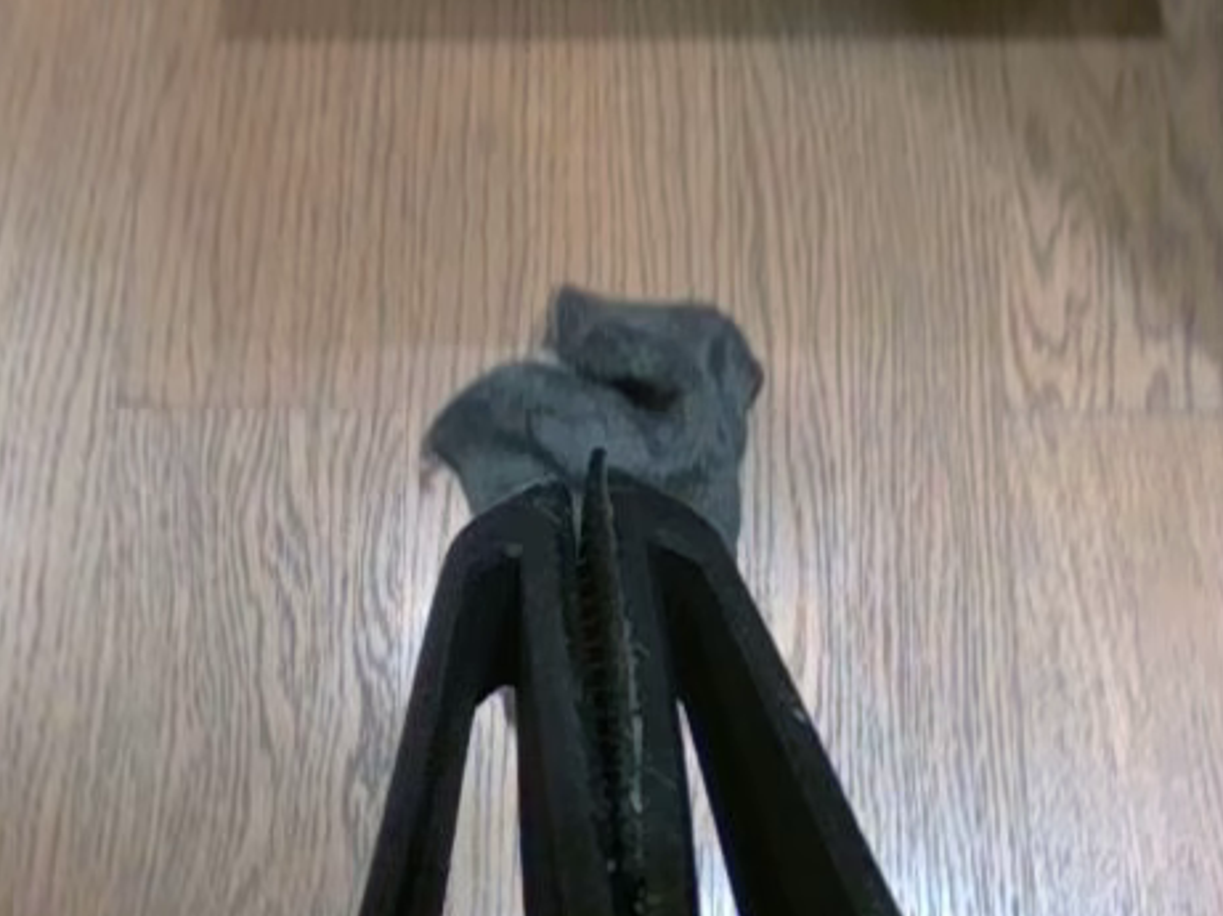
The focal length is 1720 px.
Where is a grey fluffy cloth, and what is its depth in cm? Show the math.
Pixel: (643, 383)
Opposite edges: (463, 392), (747, 425)
Size in the image = sqrt((747 - 463)**2 + (425 - 392)**2) = 286 px
True size ~ 12.3 cm
Distance = focal length * true size / size in the image = 1720 * 12.3 / 286 = 74.0 cm
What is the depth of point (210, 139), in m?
0.78
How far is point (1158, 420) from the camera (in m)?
0.73
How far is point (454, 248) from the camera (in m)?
0.76
